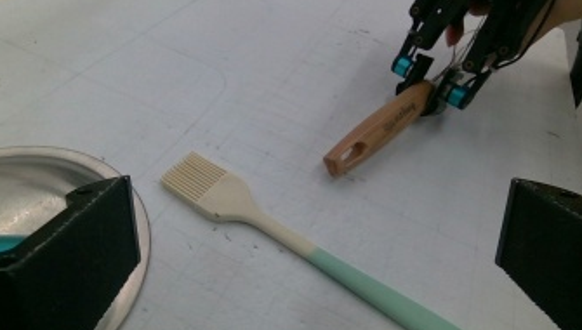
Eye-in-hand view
Operator: Estimate depth: the spot at pixel <252, 79>. Give it in centimeters. No need to be exact. Just the number.
Robot: 31
Operator: Would you say the spot at pixel <337, 63> is behind the spot at pixel <568, 226>, depth-wise, from the camera's view?
Robot: yes
Operator: The spot at pixel <350, 61> or the spot at pixel <362, 18>, farther from camera?
Robot: spot at pixel <362, 18>
Operator: Say which is more distant from the camera: the spot at pixel <14, 75> or the spot at pixel <164, 247>.
Robot: spot at pixel <14, 75>
Operator: Quick check: how far is the spot at pixel <350, 61> from the spot at pixel <14, 75>? Give it in centimeters. No need to be exact. Just the number.
Robot: 27
